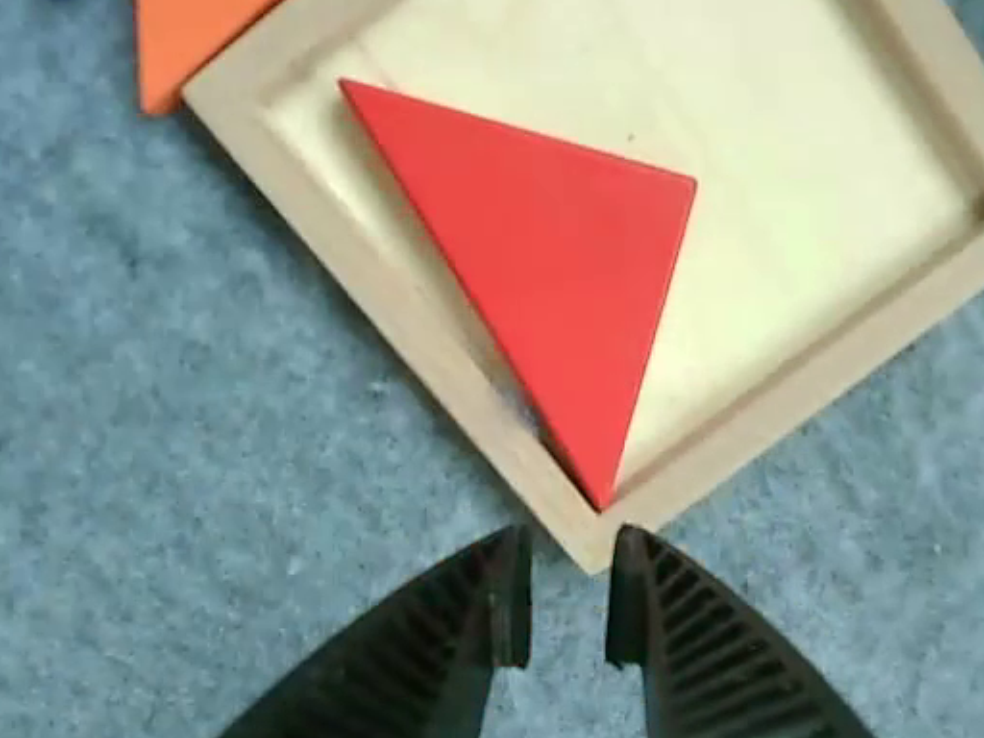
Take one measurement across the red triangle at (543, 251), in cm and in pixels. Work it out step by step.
Real size ≈ 4.5 cm
Edges: (468, 296), (679, 173)
Apparent size = sqrt((679 - 468)^2 + (296 - 173)^2) = 244 px
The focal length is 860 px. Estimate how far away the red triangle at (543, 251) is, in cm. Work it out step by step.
Distance from the camera = focal length * real size / apparent size = 860 * 4.5 / 244 = 15.9 cm
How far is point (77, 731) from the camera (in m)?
0.18
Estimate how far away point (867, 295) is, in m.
0.17
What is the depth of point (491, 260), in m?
0.16
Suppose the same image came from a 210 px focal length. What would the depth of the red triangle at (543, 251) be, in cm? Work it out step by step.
Distance from the camera = focal length * real size / apparent size = 210 * 4.5 / 244 = 3.9 cm
